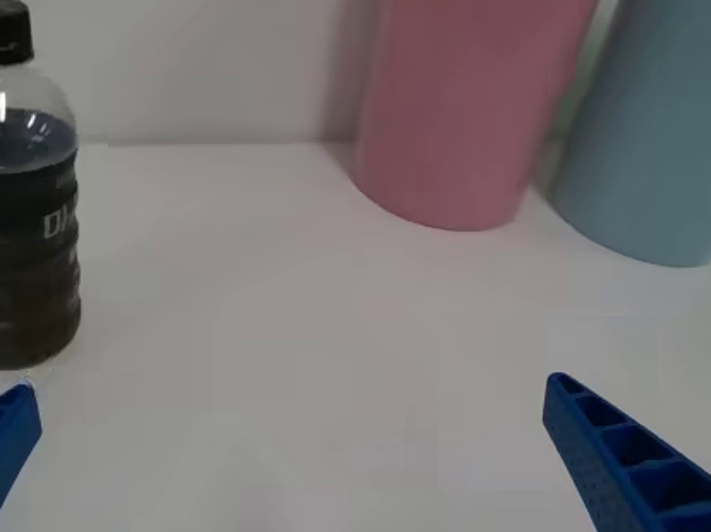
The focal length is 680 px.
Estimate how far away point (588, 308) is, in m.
0.451
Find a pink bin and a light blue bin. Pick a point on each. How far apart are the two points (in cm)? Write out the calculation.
Pink bin: pixel (480, 36), depth ≈ 45.5 cm
Light blue bin: pixel (639, 162), depth ≈ 50.4 cm
Offset in the image plane ≈ 15.6 cm
Depth offset = 50.4 − 45.5 = 4.9 cm
Distance = √(offset in the image plane² + depth offset²) = √(15.6² + 4.9²) = 16.4 cm
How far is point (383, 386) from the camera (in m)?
0.356
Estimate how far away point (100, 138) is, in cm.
57.0
